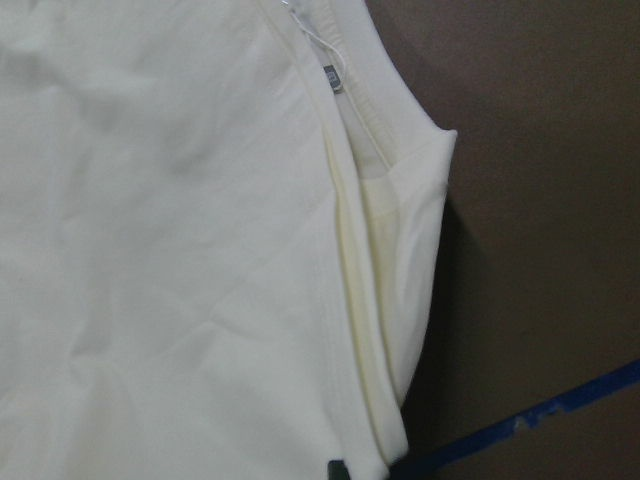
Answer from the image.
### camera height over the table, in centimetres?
24.6

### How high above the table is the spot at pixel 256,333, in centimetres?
3.2

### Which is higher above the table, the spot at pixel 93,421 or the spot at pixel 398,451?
spot at pixel 398,451

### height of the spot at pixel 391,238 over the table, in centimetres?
5.4

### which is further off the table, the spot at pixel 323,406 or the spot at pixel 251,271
spot at pixel 323,406

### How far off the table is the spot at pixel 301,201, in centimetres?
2.5

